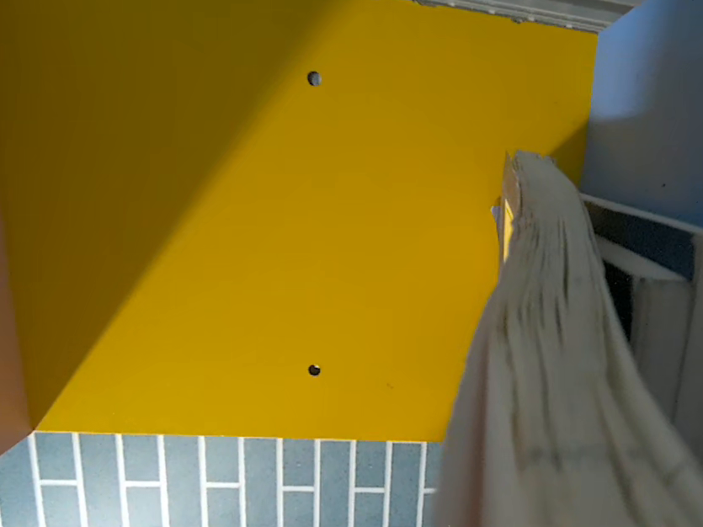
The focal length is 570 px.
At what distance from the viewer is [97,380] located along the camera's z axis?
31.8cm

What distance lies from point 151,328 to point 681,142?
0.251m

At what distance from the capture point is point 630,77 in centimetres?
20.9

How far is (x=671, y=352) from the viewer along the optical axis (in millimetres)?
99

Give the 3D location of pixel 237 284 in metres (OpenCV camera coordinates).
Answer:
(-0.049, 0.011, 0.301)

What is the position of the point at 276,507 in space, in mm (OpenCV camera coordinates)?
(-83, 269, 700)

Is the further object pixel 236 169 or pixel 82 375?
pixel 82 375

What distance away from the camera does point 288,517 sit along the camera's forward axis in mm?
700

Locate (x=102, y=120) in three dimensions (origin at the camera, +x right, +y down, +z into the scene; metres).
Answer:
(-0.098, -0.053, 0.296)

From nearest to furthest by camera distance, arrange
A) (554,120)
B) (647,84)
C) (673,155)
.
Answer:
1. (673,155)
2. (647,84)
3. (554,120)

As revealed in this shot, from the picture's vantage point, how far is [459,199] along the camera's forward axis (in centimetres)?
28.0

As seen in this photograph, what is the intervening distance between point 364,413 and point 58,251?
0.150m

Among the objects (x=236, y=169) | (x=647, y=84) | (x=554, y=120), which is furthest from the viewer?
(x=236, y=169)

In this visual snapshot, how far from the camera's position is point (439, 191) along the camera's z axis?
28.0 centimetres

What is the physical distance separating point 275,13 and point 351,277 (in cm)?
10.9

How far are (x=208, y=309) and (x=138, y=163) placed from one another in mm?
65

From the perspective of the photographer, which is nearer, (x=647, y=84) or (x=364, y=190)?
(x=647, y=84)

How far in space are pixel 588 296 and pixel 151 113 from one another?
0.775ft

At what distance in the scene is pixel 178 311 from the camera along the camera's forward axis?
1.007ft

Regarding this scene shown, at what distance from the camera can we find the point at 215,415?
315mm

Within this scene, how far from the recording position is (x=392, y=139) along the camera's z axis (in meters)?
0.280

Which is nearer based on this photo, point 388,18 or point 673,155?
point 673,155

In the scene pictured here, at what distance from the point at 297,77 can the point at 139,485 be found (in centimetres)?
56.8
